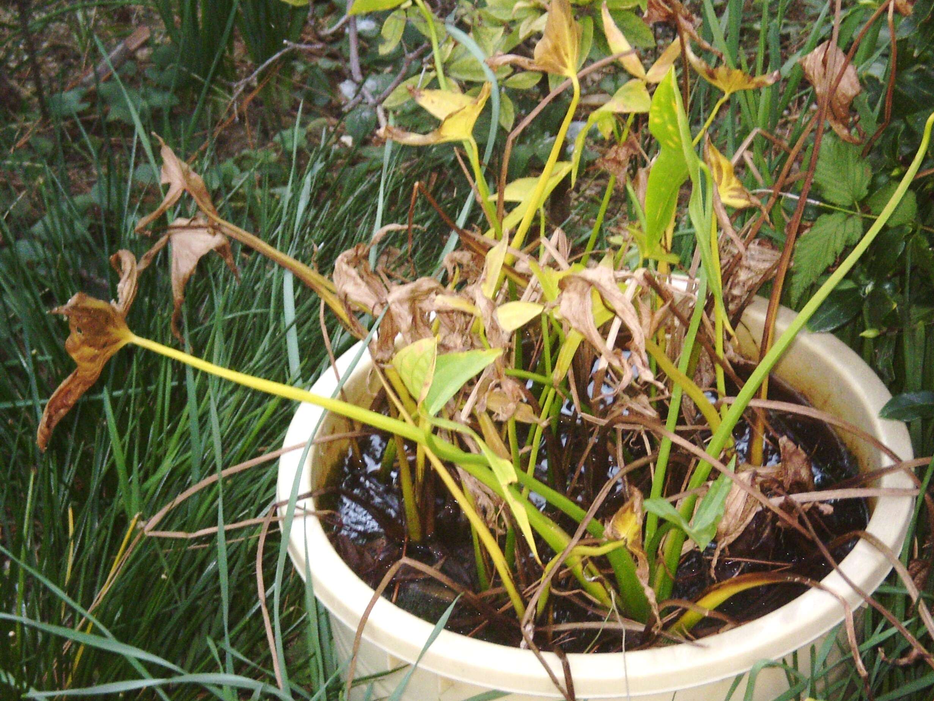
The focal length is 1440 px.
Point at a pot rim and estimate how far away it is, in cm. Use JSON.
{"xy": [604, 666], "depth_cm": 82.1}
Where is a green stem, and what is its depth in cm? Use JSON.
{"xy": [779, 352], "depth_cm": 81.3}
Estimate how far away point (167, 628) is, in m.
1.074
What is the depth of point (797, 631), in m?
0.835
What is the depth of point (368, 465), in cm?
102.5
